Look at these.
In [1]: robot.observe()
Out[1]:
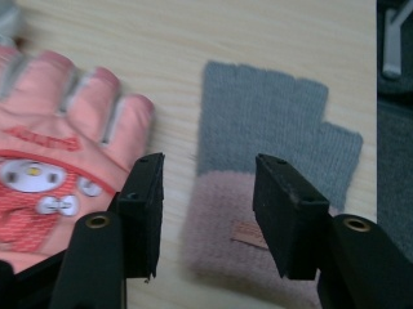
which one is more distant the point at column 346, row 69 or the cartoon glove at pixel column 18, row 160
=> The point at column 346, row 69.
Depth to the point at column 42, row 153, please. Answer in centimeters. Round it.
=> Around 13 centimeters.
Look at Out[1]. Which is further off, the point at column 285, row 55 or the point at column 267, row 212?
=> The point at column 285, row 55.
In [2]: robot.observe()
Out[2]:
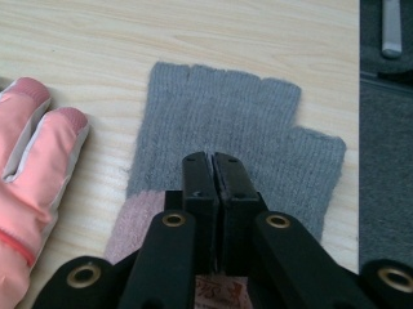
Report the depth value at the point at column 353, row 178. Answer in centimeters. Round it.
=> Around 16 centimeters.
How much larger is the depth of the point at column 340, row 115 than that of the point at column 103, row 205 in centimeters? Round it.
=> Around 4 centimeters.
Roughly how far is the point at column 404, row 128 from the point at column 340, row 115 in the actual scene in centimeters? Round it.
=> Around 105 centimeters.
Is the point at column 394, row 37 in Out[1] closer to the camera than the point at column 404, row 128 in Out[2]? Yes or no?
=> No.
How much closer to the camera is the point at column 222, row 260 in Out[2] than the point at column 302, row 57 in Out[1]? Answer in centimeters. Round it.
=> 16 centimeters.
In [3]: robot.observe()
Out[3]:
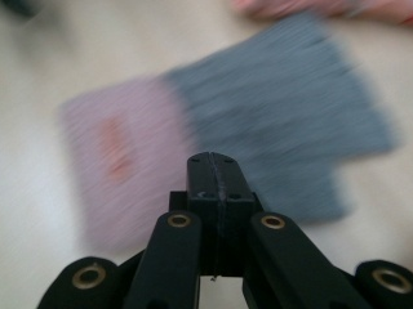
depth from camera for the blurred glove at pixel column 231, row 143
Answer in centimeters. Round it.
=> Around 15 centimeters.
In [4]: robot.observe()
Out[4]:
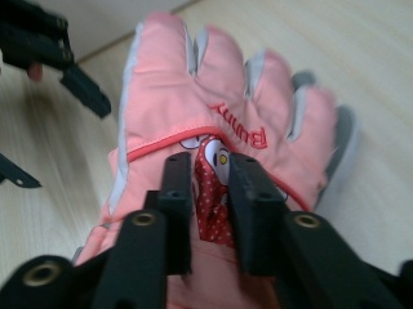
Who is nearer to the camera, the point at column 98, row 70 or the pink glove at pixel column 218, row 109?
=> The pink glove at pixel column 218, row 109.
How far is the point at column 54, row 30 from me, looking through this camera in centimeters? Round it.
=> Around 19 centimeters.
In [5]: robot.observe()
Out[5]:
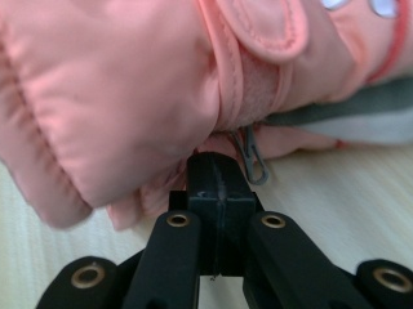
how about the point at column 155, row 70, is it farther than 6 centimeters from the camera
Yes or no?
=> Yes.
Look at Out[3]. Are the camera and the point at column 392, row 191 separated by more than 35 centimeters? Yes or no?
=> No.
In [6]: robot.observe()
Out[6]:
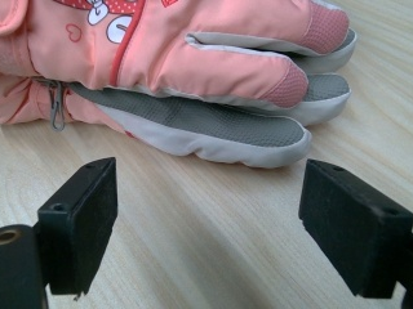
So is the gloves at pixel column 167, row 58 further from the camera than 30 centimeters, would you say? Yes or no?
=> No.
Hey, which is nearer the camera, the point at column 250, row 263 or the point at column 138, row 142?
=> The point at column 250, row 263.
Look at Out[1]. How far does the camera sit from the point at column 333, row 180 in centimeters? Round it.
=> Around 18 centimeters.
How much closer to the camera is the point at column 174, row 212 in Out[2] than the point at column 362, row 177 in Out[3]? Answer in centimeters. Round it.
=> 7 centimeters.
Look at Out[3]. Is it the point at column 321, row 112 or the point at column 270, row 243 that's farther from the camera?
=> The point at column 321, row 112.
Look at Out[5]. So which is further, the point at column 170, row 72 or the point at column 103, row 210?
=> The point at column 103, row 210.
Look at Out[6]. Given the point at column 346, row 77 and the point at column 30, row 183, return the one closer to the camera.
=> The point at column 30, row 183.
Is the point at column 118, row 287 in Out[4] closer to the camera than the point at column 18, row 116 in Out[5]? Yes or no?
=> Yes.
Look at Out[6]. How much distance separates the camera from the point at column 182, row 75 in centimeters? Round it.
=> Around 12 centimeters.
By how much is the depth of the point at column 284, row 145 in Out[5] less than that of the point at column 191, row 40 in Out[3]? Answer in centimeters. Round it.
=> 3 centimeters.
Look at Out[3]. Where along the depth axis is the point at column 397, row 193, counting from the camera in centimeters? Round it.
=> Around 14 centimeters.
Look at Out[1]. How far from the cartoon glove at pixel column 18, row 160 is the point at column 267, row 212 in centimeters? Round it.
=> Around 11 centimeters.
